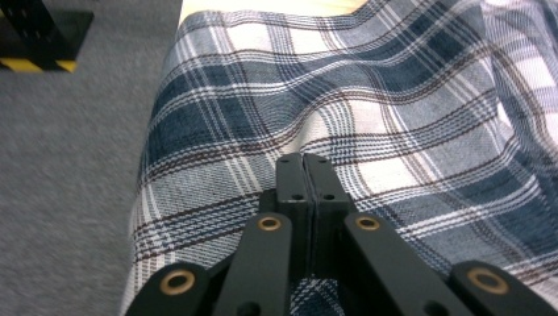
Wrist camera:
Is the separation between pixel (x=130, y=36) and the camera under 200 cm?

yes

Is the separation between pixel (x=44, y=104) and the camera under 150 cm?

yes

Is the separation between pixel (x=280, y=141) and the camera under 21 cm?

yes

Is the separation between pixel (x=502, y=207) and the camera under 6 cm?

no

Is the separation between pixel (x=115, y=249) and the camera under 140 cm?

yes

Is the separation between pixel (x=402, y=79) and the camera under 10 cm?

no

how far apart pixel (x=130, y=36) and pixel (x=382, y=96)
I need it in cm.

Around 128.1 cm, point to point.

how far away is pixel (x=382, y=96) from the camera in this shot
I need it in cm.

The camera is 14.9 cm from pixel (x=382, y=96).

